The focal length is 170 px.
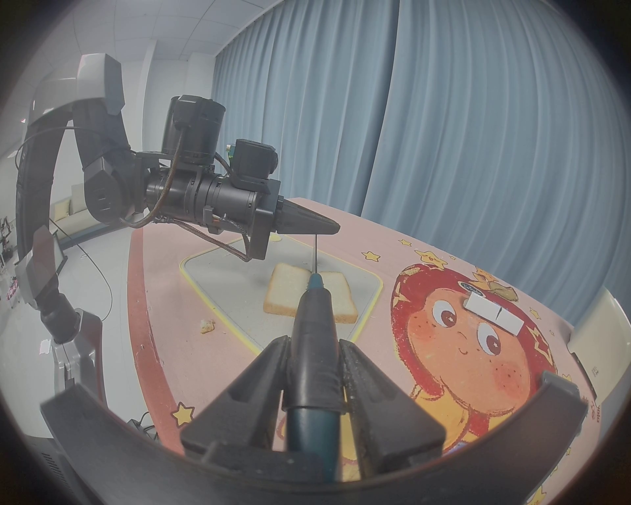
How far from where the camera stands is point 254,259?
9.93 inches

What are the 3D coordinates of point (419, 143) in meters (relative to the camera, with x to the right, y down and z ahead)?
(0.528, -0.556, 0.690)

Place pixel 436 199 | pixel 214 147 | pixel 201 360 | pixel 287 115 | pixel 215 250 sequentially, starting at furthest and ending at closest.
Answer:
1. pixel 287 115
2. pixel 436 199
3. pixel 215 250
4. pixel 214 147
5. pixel 201 360

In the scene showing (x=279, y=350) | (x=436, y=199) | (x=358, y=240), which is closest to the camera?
(x=279, y=350)

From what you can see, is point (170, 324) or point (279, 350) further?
point (170, 324)

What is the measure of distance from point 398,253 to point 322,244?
0.166 metres

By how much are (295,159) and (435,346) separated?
1.426 metres

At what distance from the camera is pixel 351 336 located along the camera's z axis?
0.522 ft

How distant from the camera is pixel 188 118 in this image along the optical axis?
99 millimetres

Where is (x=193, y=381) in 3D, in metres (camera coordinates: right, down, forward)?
(-0.097, 0.102, 0.096)

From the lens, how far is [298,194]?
4.516ft

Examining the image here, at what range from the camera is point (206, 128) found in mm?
116

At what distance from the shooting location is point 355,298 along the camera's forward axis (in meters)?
0.211

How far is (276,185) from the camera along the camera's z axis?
0.162 m

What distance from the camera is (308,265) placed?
25.9 centimetres

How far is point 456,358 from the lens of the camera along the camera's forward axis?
13.7 centimetres

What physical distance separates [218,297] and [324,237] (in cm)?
24.3

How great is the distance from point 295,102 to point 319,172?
65.7cm

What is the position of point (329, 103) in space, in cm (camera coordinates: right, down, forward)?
(9.6, -100.3, 91.7)

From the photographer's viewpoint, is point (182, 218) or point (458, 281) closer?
point (182, 218)

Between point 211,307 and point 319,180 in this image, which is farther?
point 319,180

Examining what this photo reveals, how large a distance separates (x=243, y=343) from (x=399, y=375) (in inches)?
5.75

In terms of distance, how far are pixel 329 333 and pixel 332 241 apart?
283 millimetres
